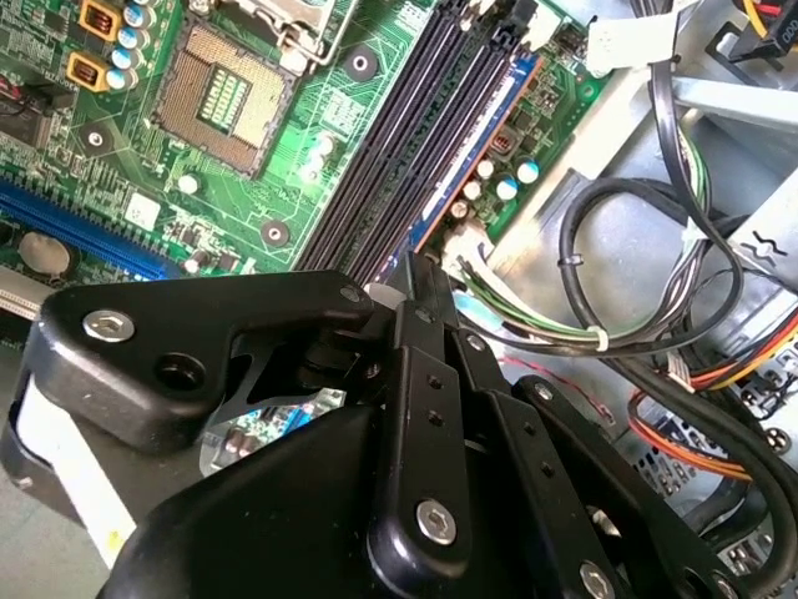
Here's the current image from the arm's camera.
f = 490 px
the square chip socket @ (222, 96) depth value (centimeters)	18.1
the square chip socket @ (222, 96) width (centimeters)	4.3
